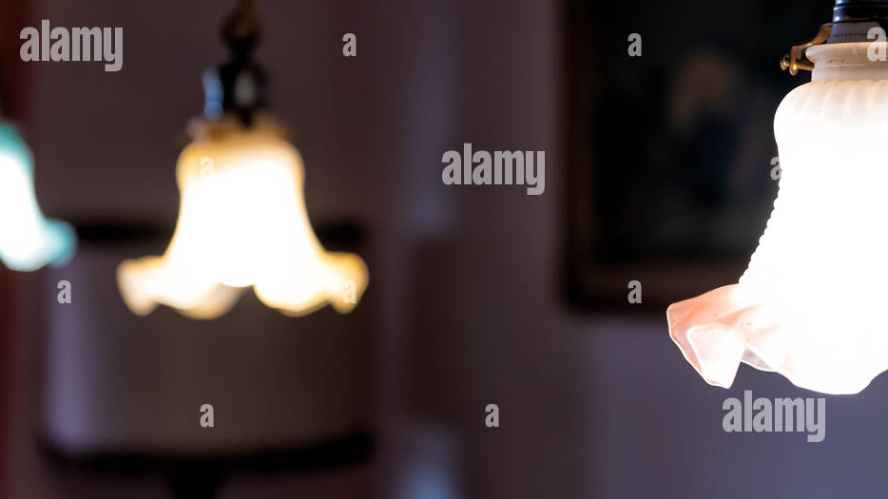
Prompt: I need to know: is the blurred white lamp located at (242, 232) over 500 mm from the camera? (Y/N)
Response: Y.

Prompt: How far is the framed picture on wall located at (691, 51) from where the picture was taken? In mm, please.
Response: Around 1110 mm.

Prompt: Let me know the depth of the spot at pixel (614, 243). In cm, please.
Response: Around 114.7 cm.

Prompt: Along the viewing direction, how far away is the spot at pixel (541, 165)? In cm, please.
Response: Around 119.5 cm.

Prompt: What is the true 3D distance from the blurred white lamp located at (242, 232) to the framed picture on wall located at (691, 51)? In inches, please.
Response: Around 16.6 in.

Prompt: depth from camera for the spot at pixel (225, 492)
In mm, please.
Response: Around 1276 mm.

